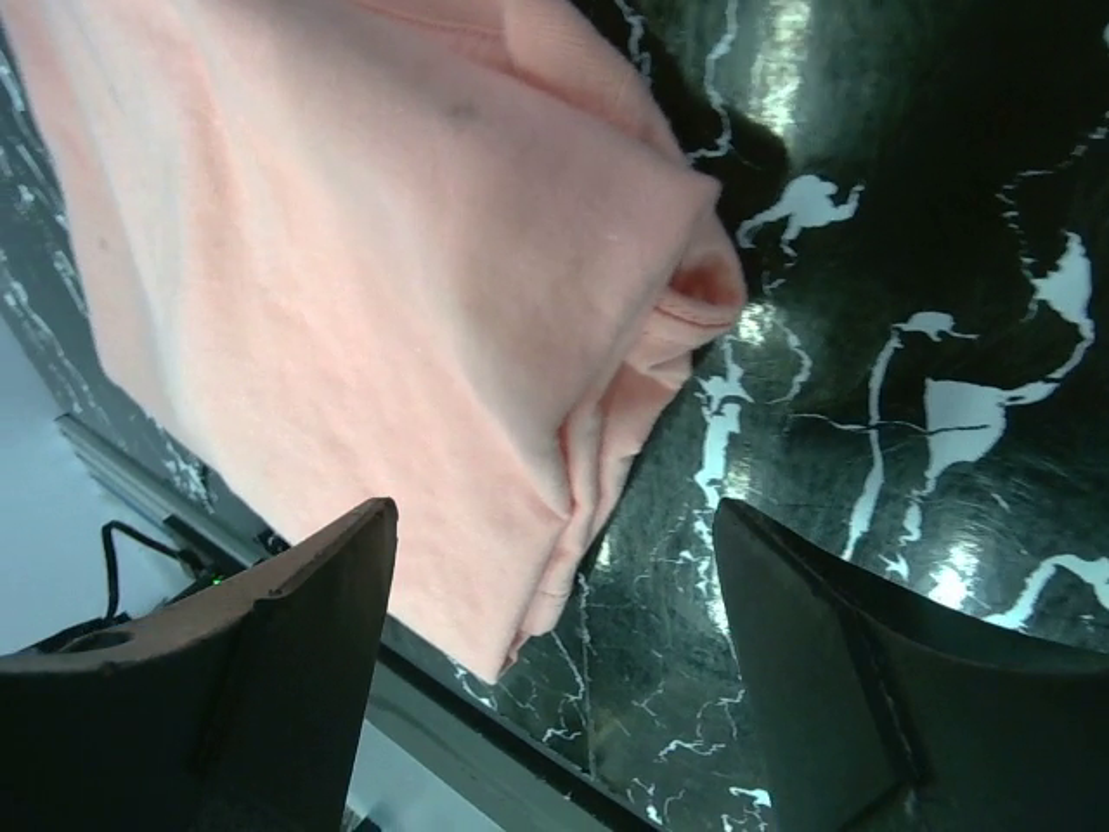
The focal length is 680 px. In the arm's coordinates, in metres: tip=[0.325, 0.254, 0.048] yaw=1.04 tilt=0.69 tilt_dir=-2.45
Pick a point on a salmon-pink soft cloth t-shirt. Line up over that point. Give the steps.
Salmon-pink soft cloth t-shirt: at (406, 255)
Where the gripper would land: (620, 449)
Error right in the image ≈ -0.041 m
Error up in the image ≈ 0.048 m
Image right, in the arm's axes = (cos(yaw), sin(yaw)) = (cos(1.04), sin(1.04)) = (0.506, 0.862)
Image up, in the arm's axes = (-sin(yaw), cos(yaw)) = (-0.862, 0.506)
Move = error right * image right + error up * image up = -0.041 * (0.506, 0.862) + 0.048 * (-0.862, 0.506) = (-0.062, -0.011) m
Target = tip + move = (0.325, 0.254) + (-0.062, -0.011) = (0.263, 0.243) m
Distance to move = sqrt((-0.062)^2 + (-0.011)^2) = 0.063 m
Lined up to begin with (within 0.02 m)? 0.063 >= 0.02, so no
